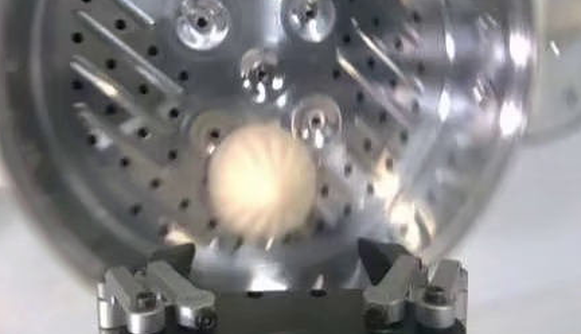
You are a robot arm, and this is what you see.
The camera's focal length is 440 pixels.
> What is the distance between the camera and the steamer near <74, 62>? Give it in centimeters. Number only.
26.5
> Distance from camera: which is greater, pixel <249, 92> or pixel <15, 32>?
pixel <249, 92>
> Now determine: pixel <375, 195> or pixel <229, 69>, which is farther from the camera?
pixel <375, 195>
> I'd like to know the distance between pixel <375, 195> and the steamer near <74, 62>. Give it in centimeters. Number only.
22.6
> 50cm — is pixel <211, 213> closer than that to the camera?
yes
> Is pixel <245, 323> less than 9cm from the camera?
no
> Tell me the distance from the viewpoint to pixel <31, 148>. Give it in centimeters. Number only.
23.0
